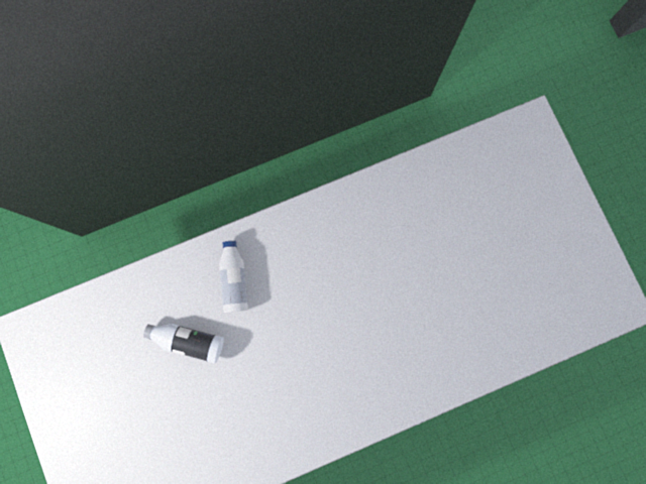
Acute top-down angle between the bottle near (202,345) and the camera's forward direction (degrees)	75
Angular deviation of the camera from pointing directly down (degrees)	8
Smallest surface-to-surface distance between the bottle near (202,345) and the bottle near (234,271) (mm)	48
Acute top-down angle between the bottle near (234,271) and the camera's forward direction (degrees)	7
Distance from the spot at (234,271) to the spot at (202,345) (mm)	160
